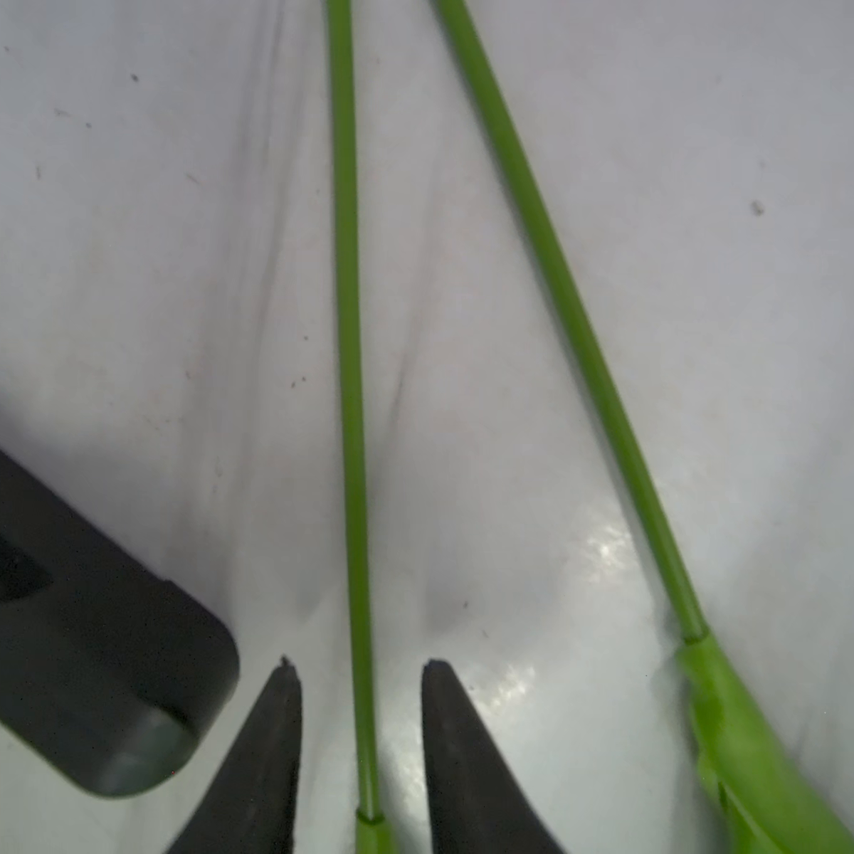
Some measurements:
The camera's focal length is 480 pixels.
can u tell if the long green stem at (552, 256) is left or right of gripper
Right
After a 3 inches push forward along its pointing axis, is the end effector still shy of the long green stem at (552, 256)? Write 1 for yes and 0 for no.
0
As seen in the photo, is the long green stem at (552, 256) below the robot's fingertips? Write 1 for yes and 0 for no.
0
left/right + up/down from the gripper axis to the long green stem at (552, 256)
1.5 inches to the right, then 2.8 inches up
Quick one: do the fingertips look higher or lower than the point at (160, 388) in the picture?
Lower
